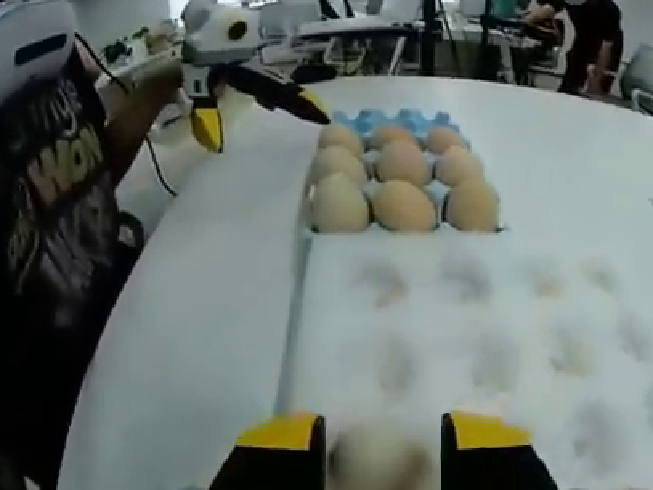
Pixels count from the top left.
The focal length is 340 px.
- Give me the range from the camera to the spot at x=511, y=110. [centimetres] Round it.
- 49 cm.
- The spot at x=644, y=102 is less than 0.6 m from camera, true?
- Nope.
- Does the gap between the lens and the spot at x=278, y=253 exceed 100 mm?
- Yep.
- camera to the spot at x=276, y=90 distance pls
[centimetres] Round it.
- 35 cm.
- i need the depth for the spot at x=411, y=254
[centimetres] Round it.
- 21 cm.
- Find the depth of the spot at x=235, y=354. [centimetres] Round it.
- 20 cm.
